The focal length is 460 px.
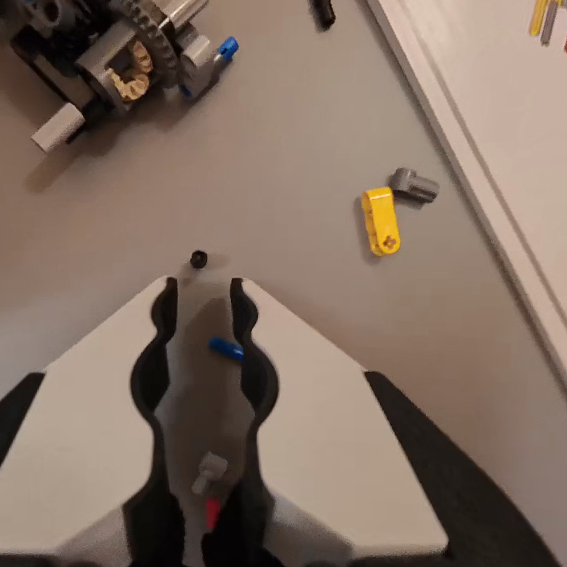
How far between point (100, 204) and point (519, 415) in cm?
17.5

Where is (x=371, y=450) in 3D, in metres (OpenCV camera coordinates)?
(0.014, 0.028, 0.078)

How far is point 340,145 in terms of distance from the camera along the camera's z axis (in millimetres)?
176

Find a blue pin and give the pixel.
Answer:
[226, 348]

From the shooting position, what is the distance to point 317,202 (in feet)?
0.570

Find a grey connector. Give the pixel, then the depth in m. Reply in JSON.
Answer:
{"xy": [414, 185], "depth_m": 0.174}

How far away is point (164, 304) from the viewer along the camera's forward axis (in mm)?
118

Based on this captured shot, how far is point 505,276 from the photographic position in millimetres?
189

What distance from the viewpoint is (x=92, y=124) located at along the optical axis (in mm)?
143

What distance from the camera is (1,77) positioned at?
0.150 m

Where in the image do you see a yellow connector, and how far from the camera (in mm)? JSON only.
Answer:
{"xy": [380, 221], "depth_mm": 171}

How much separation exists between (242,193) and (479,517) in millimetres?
126

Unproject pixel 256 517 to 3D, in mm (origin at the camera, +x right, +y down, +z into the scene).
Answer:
(-5, 39, 73)

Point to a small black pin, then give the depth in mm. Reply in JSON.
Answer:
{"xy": [198, 258], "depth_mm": 155}

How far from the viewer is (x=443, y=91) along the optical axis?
0.182 metres

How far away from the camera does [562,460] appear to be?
192mm
